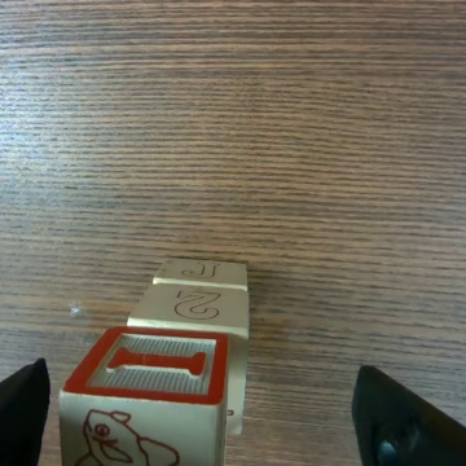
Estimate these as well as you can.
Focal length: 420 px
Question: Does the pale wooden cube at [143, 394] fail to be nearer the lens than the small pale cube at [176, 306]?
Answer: no

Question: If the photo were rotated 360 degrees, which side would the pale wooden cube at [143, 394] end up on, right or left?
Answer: left

